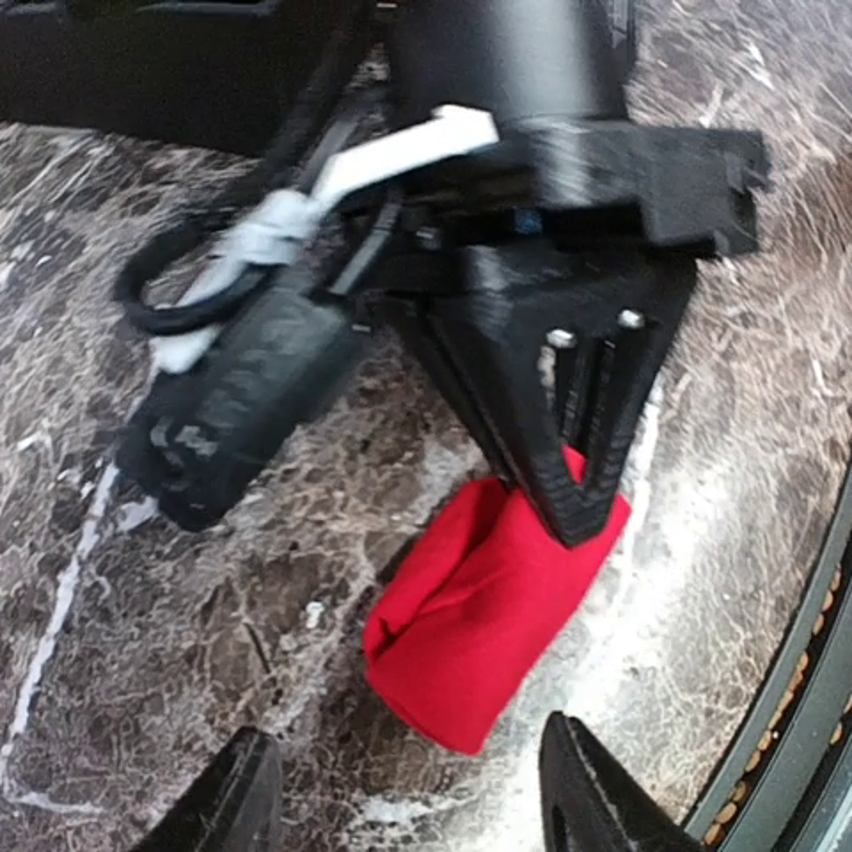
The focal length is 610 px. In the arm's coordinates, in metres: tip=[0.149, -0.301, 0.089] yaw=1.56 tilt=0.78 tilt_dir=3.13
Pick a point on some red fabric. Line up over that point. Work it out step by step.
Red fabric: at (485, 593)
Spot straight below the gripper: (407, 715)
Gap right in the picture ~ 0.020 m
Gap up in the picture ~ 0.030 m
Picture right, in the arm's axes = (cos(yaw), sin(yaw)) = (cos(1.56), sin(1.56)) = (0.011, 1.000)
Picture up, in the arm's axes = (-sin(yaw), cos(yaw)) = (-1.000, 0.011)
Move = gap right * picture right + gap up * picture up = 0.020 * (0.011, 1.000) + 0.030 * (-1.000, 0.011) = (-0.030, 0.020) m
Target = tip + move = (0.149, -0.301) + (-0.030, 0.020) = (0.119, -0.281) m
Distance to move = sqrt((-0.030)**2 + 0.020**2) = 0.036 m
Lined up before the move (within 0.02 m)? 0.036 >= 0.02, so no
